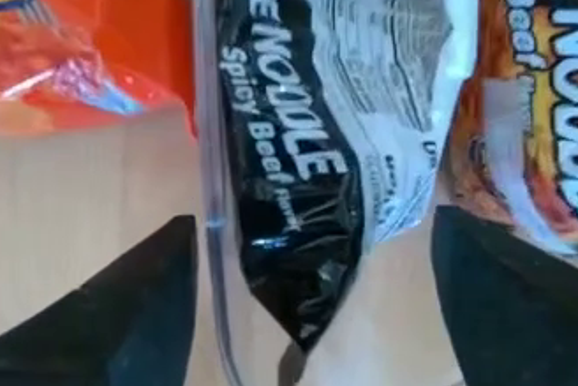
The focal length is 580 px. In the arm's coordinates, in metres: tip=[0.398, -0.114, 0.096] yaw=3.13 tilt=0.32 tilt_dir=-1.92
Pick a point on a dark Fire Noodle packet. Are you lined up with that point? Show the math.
Dark Fire Noodle packet: at (332, 117)
Spot straight below the gripper: (287, 225)
Error right in the picture ≈ 0.011 m
Error up in the picture ≈ 0.025 m
Picture right, in the arm's axes = (cos(yaw), sin(yaw)) = (cos(3.13), sin(3.13)) = (-1.000, 0.012)
Picture up, in the arm's axes = (-sin(yaw), cos(yaw)) = (-0.012, -1.000)
Move = error right * picture right + error up * picture up = 0.011 * (-1.000, 0.012) + 0.025 * (-0.012, -1.000) = (-0.011, -0.025) m
Goal = tip + move = (0.398, -0.114) + (-0.011, -0.025) = (0.387, -0.139) m
Distance to move = sqrt((-0.011)^2 + (-0.025)^2) = 0.027 m
Lined up (within 0.02 m)? 0.027 >= 0.02, so no
